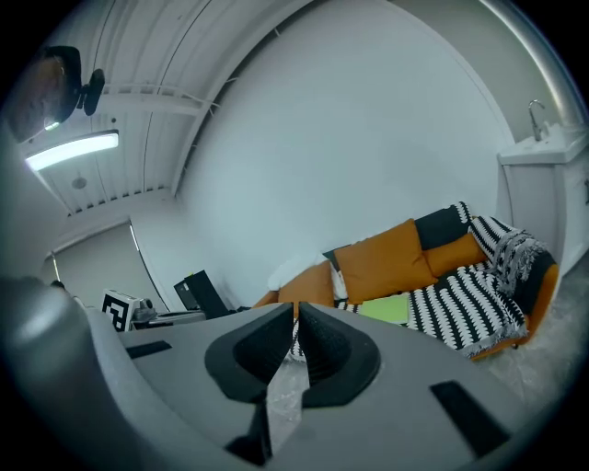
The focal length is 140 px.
Give the depth of the book at pixel (386, 307) relative to the camera. Use m. Roughly is fine.
=> 0.6 metres
Hey, which is nearer the camera, point (251, 292) or point (210, 273)?
=> point (251, 292)
Give an estimate of the distance between the book at pixel (386, 307) and point (190, 181). Use m. Roughly is fine.
=> 2.9 metres
does point (190, 181) sit closer to the lens than point (340, 212) does
=> no
Distance of point (169, 204) from the lens, in m? Roughly is fine.
=> 2.1 metres
Distance from point (184, 247) to point (251, 292), in m? Roughly is fine.
=> 1.5 metres
